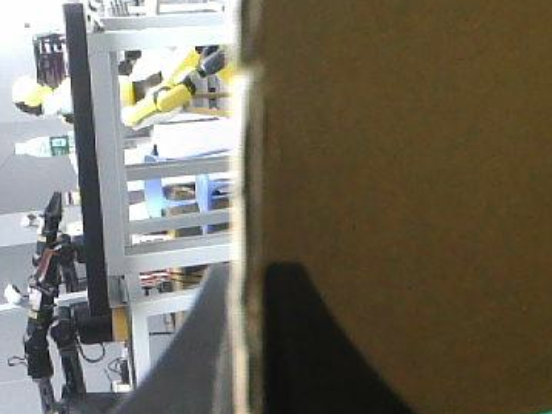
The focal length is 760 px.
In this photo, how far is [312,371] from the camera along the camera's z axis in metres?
0.087

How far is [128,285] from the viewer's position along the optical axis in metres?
1.626

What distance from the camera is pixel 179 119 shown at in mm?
2468

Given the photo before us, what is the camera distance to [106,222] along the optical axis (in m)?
1.538

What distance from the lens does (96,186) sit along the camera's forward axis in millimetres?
1491

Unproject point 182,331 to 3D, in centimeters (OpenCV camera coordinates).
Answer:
(-1.2, 1.5, 9.6)

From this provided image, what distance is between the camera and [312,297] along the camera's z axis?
0.344 ft

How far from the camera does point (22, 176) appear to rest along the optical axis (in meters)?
4.021

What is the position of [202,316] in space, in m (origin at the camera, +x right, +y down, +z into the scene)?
(-0.009, 0.014, 0.099)

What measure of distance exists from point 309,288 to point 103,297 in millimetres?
1555

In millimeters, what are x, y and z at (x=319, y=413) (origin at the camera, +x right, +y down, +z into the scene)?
(4, 20, 79)

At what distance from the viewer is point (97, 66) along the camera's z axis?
54.29 inches

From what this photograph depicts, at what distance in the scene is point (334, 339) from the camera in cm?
9.4

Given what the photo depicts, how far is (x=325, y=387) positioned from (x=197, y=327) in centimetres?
2.0
